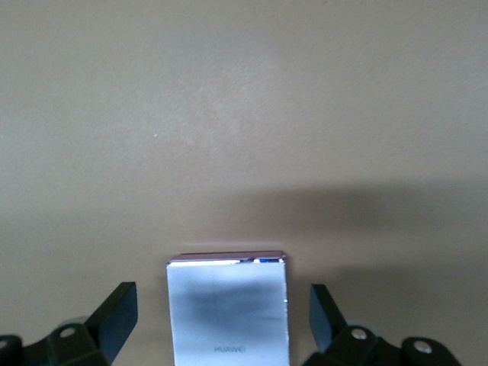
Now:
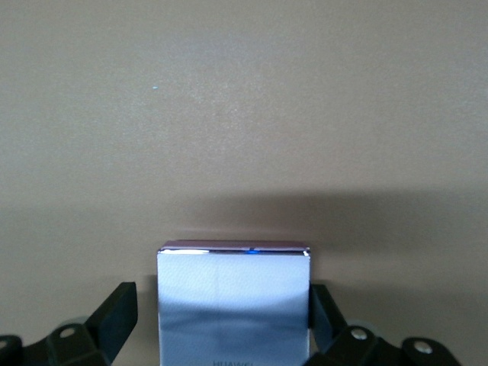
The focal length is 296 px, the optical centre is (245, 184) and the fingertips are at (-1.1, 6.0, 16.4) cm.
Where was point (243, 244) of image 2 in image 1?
[235, 255]
